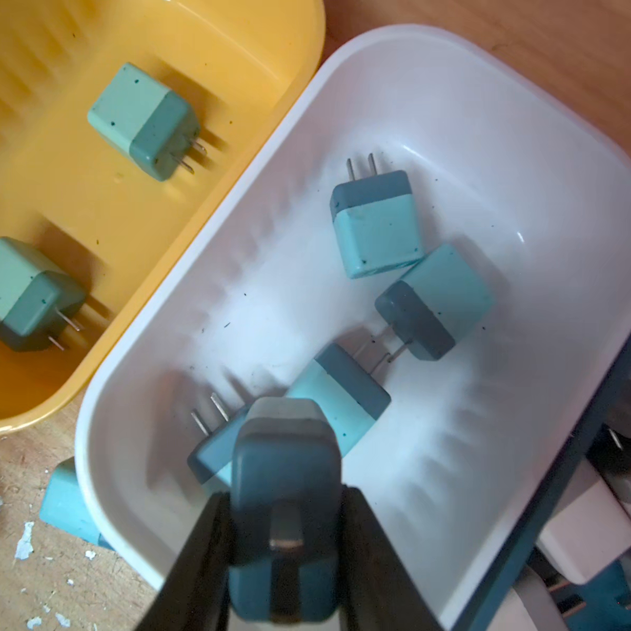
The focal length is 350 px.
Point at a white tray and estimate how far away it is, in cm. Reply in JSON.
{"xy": [529, 189], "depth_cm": 18.9}
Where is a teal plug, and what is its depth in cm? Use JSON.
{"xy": [375, 220], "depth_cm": 18.3}
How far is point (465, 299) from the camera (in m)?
0.180
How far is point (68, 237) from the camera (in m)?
0.214
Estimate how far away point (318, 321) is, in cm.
20.6
